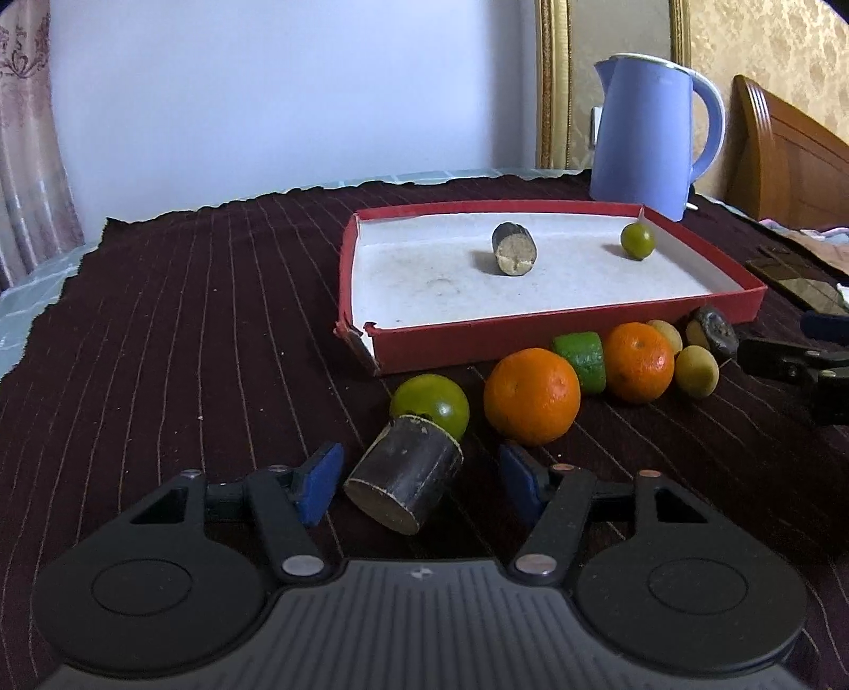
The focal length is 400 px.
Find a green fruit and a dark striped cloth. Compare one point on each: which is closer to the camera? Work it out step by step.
Green fruit: pixel (431, 396), depth ~ 16.0 cm
Dark striped cloth: pixel (190, 346), depth ~ 23.7 cm
Compare the depths: 16.0 < 23.7
Answer: green fruit
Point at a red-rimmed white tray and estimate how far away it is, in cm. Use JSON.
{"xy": [425, 298], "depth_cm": 27.3}
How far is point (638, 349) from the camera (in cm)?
17.8
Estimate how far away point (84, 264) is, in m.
0.408
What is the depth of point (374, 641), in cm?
4.4
